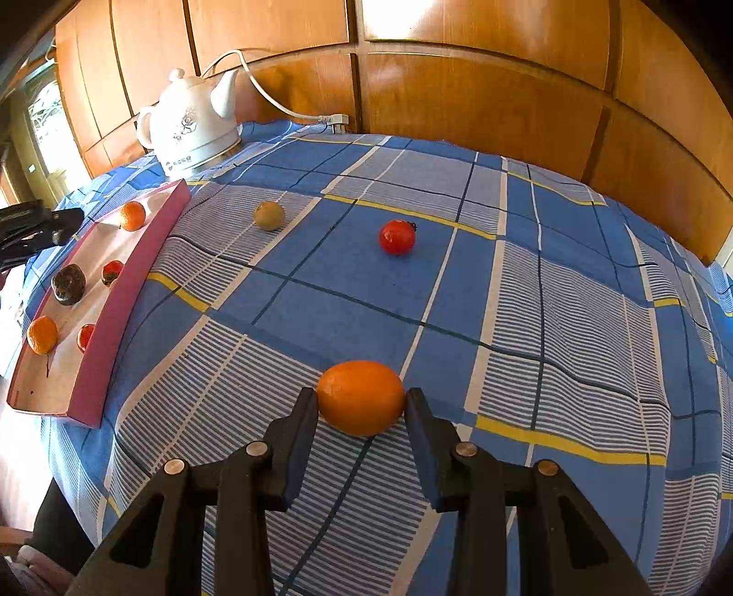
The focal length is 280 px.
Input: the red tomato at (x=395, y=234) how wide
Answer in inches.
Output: 1.0 in
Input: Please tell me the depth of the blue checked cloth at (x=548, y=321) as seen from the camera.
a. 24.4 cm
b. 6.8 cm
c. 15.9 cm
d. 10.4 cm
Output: c. 15.9 cm
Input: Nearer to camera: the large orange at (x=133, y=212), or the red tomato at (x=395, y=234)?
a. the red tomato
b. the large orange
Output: a. the red tomato
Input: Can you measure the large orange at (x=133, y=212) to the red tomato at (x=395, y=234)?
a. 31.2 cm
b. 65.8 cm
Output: a. 31.2 cm
